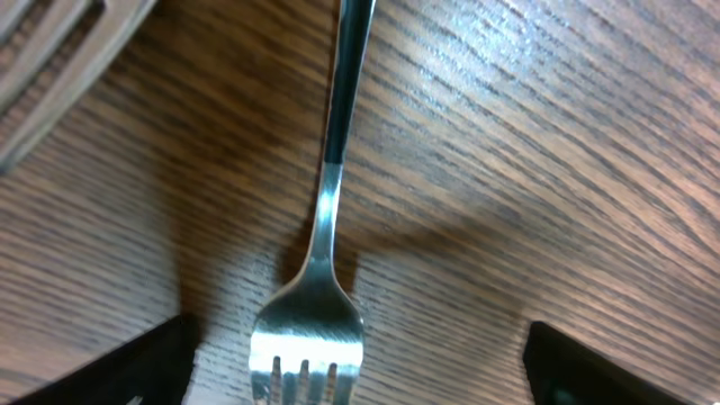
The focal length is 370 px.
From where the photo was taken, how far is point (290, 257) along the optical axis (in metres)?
0.088

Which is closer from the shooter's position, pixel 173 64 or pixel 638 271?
pixel 173 64

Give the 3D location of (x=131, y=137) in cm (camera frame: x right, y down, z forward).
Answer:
(-4.7, -1.4, 7.5)

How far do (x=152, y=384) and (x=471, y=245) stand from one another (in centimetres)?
7.8

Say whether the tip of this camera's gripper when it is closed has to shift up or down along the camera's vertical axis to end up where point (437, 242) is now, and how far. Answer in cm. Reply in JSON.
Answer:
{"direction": "up", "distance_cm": 2.4}

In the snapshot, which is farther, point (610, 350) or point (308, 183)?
point (610, 350)

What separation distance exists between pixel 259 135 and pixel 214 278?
0.124 feet

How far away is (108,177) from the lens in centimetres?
7.8

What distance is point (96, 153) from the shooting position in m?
0.075

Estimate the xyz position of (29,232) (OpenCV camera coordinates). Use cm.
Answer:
(-7.4, 0.6, 8.1)

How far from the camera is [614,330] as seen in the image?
4.08 inches

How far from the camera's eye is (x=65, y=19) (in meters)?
0.066

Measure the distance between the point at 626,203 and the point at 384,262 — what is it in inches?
2.38

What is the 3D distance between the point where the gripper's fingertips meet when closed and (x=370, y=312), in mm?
6

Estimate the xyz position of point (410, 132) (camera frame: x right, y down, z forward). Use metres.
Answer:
(0.010, -0.015, 0.078)

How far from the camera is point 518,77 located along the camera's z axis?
7.5 cm

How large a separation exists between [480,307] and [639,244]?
0.043 meters

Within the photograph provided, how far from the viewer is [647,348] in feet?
0.352

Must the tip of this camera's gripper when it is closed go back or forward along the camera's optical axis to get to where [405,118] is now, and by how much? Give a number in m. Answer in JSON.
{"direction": "back", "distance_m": 0.018}

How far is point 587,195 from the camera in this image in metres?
0.086

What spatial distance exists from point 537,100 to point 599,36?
16mm

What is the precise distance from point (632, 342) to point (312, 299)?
0.096m

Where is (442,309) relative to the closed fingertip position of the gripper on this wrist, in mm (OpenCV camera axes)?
(23, -6, 2)

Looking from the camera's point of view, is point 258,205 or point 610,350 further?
point 610,350

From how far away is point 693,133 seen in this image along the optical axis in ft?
0.269
